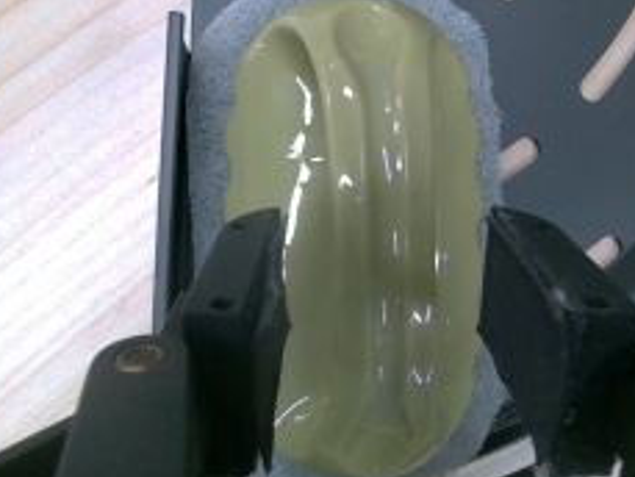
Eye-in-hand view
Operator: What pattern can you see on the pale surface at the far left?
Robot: Streaky wood grain
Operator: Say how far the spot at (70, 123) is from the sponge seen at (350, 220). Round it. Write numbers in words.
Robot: nine centimetres
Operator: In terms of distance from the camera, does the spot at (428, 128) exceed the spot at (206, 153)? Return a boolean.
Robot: false
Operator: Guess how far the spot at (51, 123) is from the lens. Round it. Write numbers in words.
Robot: seventeen centimetres
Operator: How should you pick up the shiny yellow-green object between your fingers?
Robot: Close your fingers evenly on both of its long sides and grip firmly, as its smooth surface could slip.
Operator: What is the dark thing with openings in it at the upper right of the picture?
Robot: It is the base of a dark grey slotted tray.
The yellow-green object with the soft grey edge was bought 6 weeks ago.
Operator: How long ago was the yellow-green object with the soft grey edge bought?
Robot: 6 weeks ago
